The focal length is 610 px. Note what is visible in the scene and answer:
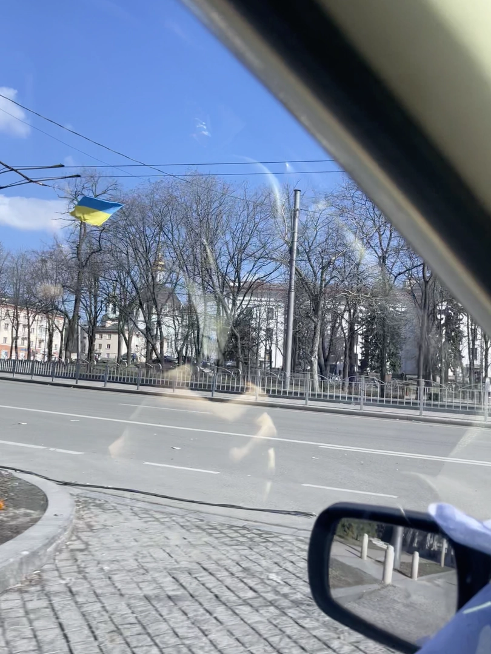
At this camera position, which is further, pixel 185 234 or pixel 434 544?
pixel 185 234

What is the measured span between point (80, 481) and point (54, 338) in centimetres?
3799

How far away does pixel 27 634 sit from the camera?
3.06 m

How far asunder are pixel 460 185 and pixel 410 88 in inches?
7.6

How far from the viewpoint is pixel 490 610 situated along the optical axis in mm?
1050

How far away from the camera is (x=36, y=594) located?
3.61m

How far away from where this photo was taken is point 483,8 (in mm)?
971

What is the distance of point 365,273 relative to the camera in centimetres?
312

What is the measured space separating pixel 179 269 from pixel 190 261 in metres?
1.14

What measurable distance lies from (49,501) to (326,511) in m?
4.36

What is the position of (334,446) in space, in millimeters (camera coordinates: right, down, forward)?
(1552, 2078, 10547)

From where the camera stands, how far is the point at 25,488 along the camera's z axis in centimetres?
598

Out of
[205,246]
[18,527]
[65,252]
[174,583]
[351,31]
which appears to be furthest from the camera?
[65,252]

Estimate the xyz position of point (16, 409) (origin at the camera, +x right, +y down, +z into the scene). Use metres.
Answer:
(-5.22, 1.89, 13.86)

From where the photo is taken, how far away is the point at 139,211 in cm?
1502

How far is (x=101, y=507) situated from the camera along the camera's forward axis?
18.4 ft

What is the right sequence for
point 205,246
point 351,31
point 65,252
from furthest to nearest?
point 65,252 > point 205,246 > point 351,31

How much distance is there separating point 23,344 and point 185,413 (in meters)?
36.9

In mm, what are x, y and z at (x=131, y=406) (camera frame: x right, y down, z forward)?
(-3072, 2155, 16422)

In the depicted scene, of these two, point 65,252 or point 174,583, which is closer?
point 174,583

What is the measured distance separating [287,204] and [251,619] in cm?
247

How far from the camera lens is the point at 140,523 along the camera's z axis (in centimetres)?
516

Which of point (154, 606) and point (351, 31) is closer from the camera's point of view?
point (351, 31)
